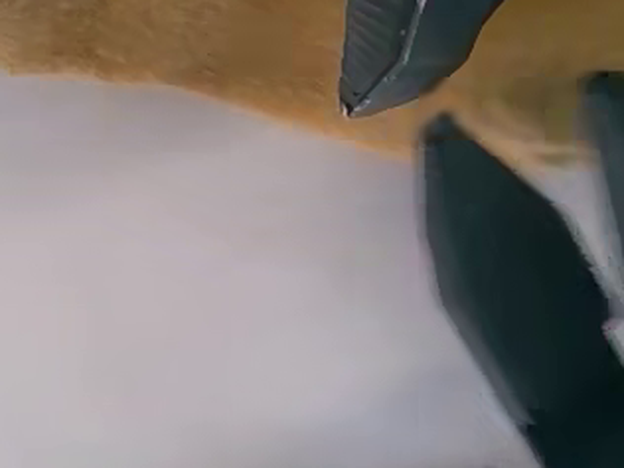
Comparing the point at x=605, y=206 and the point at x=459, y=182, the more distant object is the point at x=459, y=182.
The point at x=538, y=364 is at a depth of 13.8 centimetres.
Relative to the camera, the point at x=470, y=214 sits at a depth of 13.0 centimetres.
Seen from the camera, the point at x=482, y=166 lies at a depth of 12.9 centimetres.
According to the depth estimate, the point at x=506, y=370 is 13.6 centimetres from the camera.
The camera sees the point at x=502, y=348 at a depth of 13.6 centimetres.
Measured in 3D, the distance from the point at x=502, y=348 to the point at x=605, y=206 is 3.9 centimetres.
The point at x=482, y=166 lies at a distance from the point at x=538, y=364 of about 3.6 centimetres.
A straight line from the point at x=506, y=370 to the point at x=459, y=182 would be 3.3 centimetres long.
